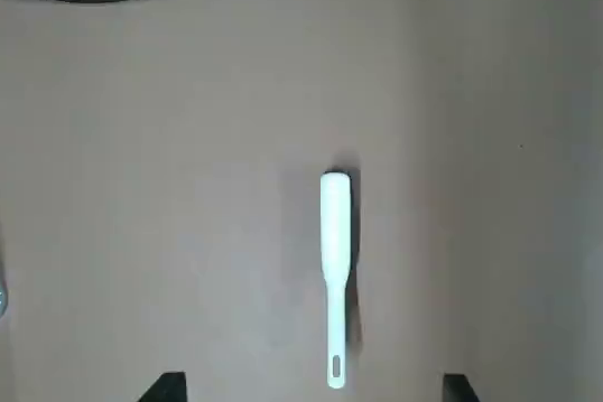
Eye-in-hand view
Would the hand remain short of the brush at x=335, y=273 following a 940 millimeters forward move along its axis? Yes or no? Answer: no
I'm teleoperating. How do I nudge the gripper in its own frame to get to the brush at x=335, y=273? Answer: left: 5 millimeters, down: 45 millimeters, forward: 407 millimeters
